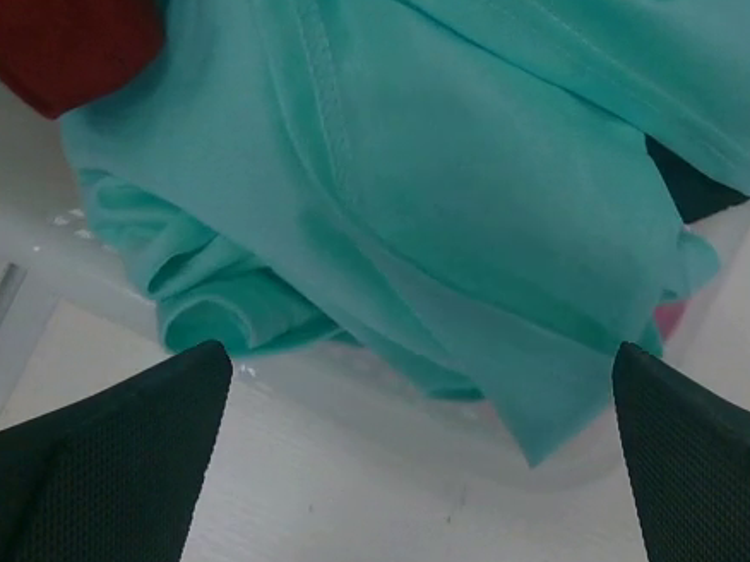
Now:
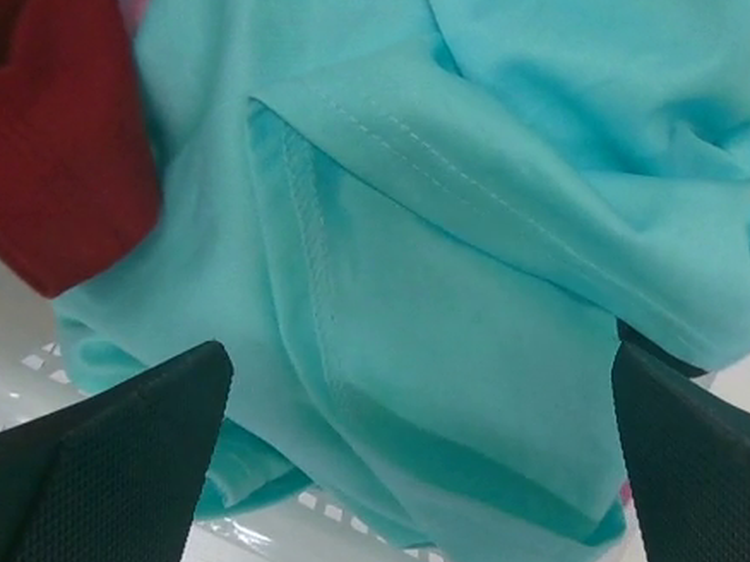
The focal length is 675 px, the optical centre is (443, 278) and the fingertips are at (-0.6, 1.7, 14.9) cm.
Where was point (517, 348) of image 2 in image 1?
[537, 159]
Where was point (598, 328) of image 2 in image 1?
[624, 145]
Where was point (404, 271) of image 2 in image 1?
[413, 77]
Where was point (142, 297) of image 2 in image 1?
[152, 123]
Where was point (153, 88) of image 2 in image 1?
out of view
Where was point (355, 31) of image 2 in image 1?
out of view
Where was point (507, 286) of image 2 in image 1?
[523, 96]
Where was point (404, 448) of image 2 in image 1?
[426, 252]
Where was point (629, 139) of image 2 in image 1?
out of view
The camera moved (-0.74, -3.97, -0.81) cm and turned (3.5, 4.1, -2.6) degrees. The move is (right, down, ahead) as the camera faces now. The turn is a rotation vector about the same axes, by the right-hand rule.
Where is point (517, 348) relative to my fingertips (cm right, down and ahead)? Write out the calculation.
In image 1: (537, 159)
Lens distortion: small
Corrected for the turn = (537, 159) rotated by (-3.5, -4.1, 2.6) degrees = (492, 205)
Shift in y = 205 - 348 = -143 px
Pixels from centre = 205 - 278 = -73 px
Depth = (focal length * move down - pixels from centre * move ahead) / shift = (675 * (-3.97) - (-73) * (-0.81)) / (-143) = (-2679.75 - 59.13) / (-143) = -2738.88 / (-143) = 19.2 cm
Right of the camera = (x - centre x) * depth / focal length = (517 - 443) * 19.2 / 675 = 2.1 cm
Down from the camera = (y - centre y) * depth / focal length = (348 - 278) * 19.2 / 675 = 2.0 cm
Offset = (right, down, depth) - fingertips = (2.1, 2.0, 19.2) - (-0.6, 1.7, 14.9) = (2.7, 0.3, 4.3) cm
Is that point where the fingertips would close? no
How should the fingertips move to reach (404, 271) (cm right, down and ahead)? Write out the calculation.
In image 1: (413, 77)
Lens distortion: small
Corrected for the turn = (413, 77) rotated by (-3.5, -4.1, 2.6) degrees = (373, 118)
Shift in y = 118 - 271 = -153 px
Pixels from centre = 118 - 278 = -160 px
Depth = (focal length * move down - pixels from centre * move ahead) / shift = (675 * (-3.97) - (-160) * (-0.81)) / (-153) = (-2679.75 - 129.6) / (-153) = -2809.35 / (-153) = 18.4 cm
Right of the camera = (x - centre x) * depth / focal length = (404 - 443) * 18.4 / 675 = -1.1 cm
Down from the camera = (y - centre y) * depth / focal length = (271 - 278) * 18.4 / 675 = -0.2 cm
Offset = (right, down, depth) - fingertips = (-1.1, -0.2, 18.4) - (-0.6, 1.7, 14.9) = (-0.5, -1.9, 3.5) cm
Is that point where the fingertips would close? no
